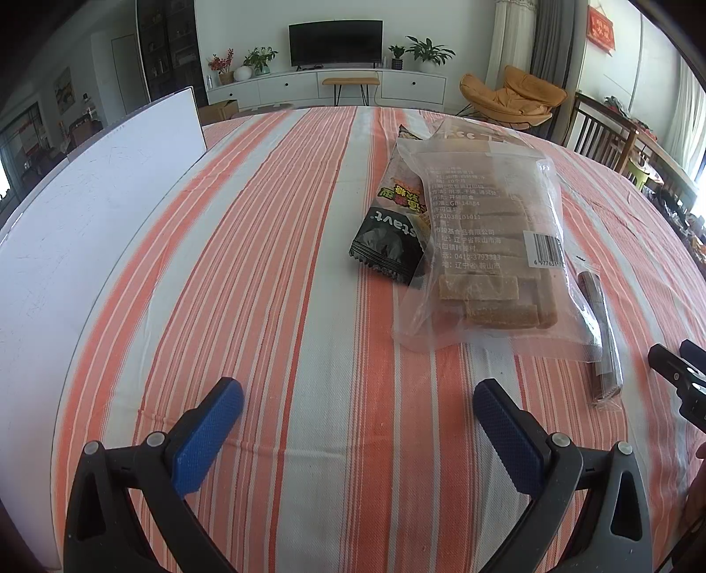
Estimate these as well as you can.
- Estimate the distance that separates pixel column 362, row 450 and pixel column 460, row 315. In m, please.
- 0.07 metres or so.
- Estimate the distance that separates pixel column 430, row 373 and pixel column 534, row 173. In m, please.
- 0.13 metres or so.
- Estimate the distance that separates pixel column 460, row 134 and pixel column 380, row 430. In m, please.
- 0.20 metres or so.
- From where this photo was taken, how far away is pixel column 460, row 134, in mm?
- Maybe 160 millimetres.
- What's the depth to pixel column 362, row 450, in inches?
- 4 inches.
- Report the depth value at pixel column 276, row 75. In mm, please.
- It's 1797 millimetres away.
